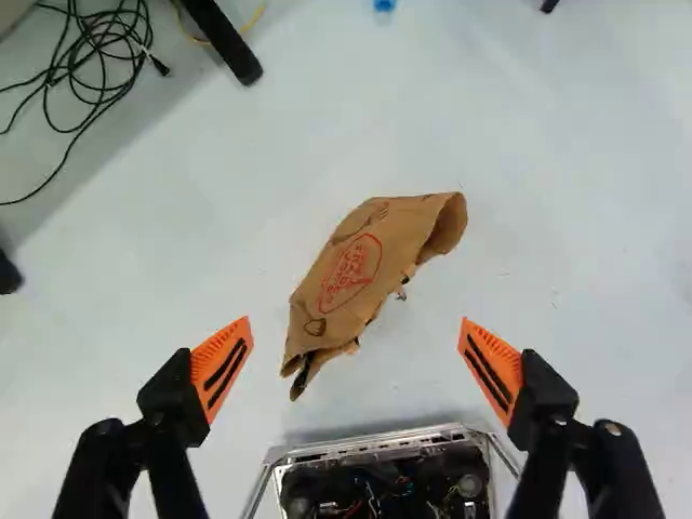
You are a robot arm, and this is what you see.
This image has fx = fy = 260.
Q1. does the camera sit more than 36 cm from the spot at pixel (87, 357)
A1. yes

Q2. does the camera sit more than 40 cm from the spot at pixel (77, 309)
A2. yes

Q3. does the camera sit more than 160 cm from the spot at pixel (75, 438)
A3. no

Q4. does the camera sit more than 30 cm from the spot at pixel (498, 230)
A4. yes

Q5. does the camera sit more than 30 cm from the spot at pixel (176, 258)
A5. yes

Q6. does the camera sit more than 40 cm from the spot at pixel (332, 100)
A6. yes

